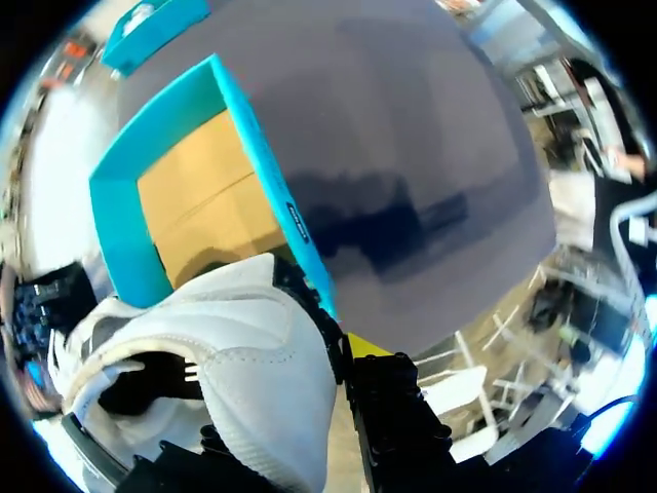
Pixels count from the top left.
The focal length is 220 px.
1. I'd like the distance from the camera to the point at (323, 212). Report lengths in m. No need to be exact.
I'd say 0.34 metres.
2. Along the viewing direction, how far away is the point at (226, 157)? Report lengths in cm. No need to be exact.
Close to 32 centimetres.
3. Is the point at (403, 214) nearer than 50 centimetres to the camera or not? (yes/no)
Yes
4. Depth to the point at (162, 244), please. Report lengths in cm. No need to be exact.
Approximately 33 centimetres.
